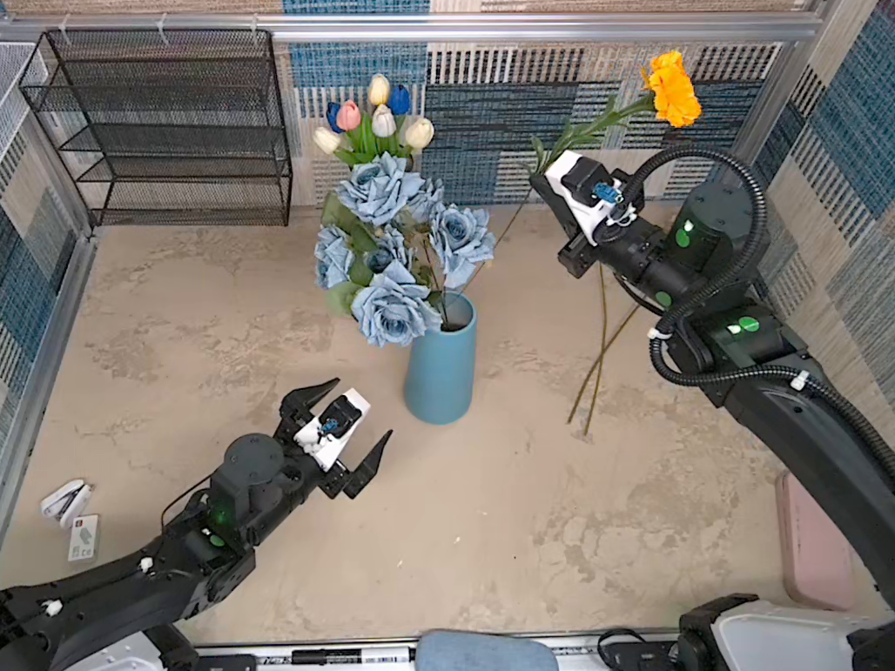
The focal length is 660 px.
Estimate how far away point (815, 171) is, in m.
1.015
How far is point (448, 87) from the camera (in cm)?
109.0
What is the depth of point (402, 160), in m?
0.722
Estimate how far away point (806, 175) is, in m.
1.037
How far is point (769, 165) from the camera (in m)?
1.137
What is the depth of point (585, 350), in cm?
104.0
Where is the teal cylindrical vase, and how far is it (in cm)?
(440, 363), 85.5 cm
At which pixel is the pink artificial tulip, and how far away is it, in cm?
(348, 117), 93.2 cm
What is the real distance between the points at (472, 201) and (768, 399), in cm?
81.9
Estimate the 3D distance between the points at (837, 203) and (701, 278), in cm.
58.4
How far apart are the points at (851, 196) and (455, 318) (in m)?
0.602
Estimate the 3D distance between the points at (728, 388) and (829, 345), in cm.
60.7
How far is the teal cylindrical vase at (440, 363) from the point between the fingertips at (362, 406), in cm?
11.9
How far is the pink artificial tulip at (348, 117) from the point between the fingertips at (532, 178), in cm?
33.3
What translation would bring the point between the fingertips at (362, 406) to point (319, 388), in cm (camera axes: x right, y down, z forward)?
-5.1, -2.8, -3.1
